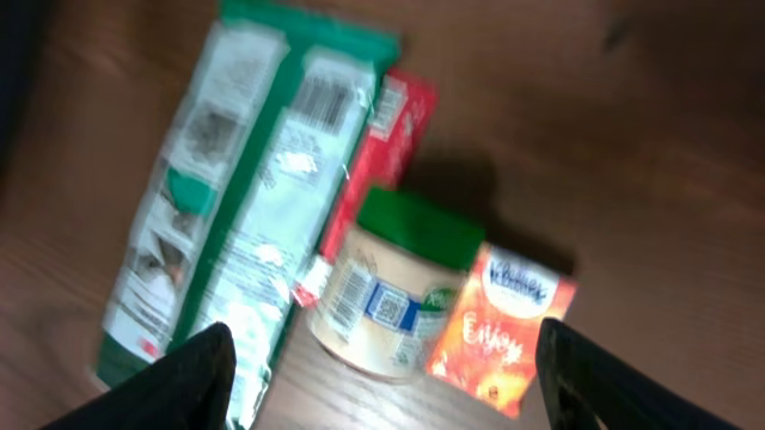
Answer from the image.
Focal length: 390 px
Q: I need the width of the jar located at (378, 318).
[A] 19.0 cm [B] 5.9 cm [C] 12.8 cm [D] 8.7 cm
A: B
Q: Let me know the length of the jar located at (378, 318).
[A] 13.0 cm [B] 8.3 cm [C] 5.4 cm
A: B
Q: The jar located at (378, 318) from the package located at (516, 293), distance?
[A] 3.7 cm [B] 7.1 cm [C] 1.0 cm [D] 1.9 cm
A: B
